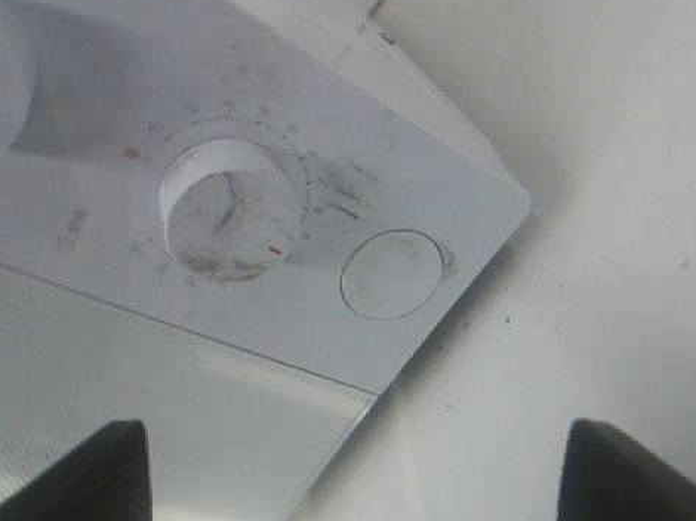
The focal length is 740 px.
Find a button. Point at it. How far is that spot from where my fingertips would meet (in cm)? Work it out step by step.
Where the fingertips would meet: at (355, 474), depth ≈ 12.0 cm
Button: at (393, 274), depth ≈ 24.4 cm
Forward = object depth − fingertip depth = 24.4 − 12.0 = 12.4 cm
Right of the fingertips ≈ 1.3 cm
Down from the fingertips ≈ -3.4 cm
Total distance = √(forward² + right² + down²) = √(12.4² + 1.3² + (-3.4)²) = 12.9 cm
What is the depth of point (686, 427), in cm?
19.5
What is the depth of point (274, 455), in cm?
27.8
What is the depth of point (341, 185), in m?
0.220
